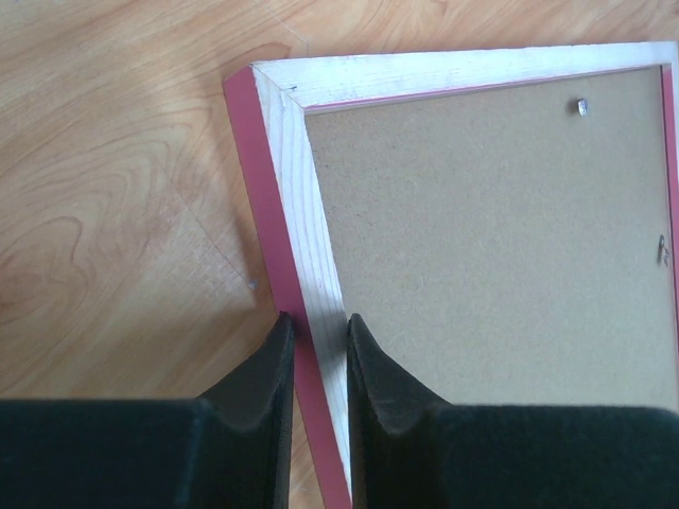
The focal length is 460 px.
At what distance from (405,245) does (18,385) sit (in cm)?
13.1

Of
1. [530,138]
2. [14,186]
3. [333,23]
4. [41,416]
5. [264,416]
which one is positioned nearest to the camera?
[41,416]

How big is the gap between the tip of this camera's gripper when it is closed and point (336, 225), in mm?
31

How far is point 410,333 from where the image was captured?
182 millimetres

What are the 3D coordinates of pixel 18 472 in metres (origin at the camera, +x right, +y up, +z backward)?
(-0.022, -0.015, -0.031)

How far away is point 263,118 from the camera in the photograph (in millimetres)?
130

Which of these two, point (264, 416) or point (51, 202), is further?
point (51, 202)

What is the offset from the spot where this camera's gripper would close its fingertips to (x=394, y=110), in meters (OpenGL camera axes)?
(0.026, 0.074, -0.024)

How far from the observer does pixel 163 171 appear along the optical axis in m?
0.129

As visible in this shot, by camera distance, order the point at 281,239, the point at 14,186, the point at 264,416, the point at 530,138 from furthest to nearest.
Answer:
the point at 530,138, the point at 281,239, the point at 14,186, the point at 264,416

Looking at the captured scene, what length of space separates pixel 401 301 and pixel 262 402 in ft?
0.360

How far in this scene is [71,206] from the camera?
4.54 inches

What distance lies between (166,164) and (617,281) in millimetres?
289

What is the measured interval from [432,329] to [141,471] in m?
0.168

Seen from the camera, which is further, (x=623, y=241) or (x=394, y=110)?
(x=623, y=241)

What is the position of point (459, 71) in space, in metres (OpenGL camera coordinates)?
(0.048, 0.073, -0.184)

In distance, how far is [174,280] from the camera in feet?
0.434

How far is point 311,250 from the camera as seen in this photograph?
0.141m

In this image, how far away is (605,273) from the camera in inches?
11.31

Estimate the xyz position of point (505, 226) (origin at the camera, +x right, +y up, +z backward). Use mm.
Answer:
(79, 13, -220)

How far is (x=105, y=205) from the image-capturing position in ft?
0.394

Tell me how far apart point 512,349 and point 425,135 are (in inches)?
4.54

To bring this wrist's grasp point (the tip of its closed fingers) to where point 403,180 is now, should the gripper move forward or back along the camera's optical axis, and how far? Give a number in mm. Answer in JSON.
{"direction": "forward", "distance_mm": 28}

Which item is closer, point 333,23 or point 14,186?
point 14,186

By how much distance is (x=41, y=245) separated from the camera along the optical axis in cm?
11.2

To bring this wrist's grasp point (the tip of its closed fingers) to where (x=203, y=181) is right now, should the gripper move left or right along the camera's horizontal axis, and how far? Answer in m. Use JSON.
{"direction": "left", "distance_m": 0.036}
